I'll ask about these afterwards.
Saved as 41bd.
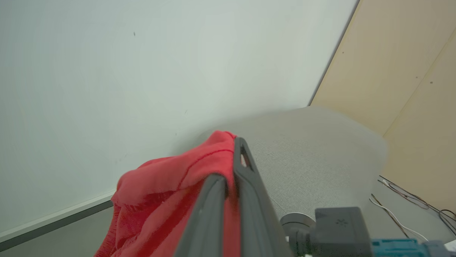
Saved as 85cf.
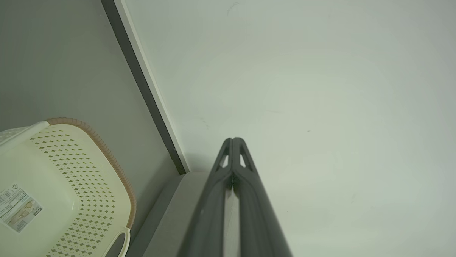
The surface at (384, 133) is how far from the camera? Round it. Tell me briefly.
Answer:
19 inches from the camera.
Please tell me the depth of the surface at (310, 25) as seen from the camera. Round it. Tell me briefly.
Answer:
Maybe 17 inches.
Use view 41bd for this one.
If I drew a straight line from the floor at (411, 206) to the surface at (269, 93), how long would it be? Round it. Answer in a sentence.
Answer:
It comes to 43 inches.
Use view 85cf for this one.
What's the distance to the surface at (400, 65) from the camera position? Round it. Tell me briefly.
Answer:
Maybe 16 inches.
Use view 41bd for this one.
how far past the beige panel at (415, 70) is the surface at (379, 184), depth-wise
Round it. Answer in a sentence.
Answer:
It's 6 inches farther away.
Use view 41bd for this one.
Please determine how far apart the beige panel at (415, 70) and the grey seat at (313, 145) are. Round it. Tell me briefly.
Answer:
Roughly 34 inches.
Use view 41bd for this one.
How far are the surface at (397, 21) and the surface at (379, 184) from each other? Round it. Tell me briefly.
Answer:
Around 38 inches.
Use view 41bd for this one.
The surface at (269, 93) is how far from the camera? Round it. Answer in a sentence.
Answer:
That's 42 inches.
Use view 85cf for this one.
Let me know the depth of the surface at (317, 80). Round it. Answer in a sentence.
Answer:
I'd estimate 19 inches.
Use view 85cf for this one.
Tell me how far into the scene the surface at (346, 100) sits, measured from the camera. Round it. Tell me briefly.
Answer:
Approximately 19 inches.
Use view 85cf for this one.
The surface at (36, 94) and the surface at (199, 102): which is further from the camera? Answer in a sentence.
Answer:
The surface at (199, 102) sits farther back.
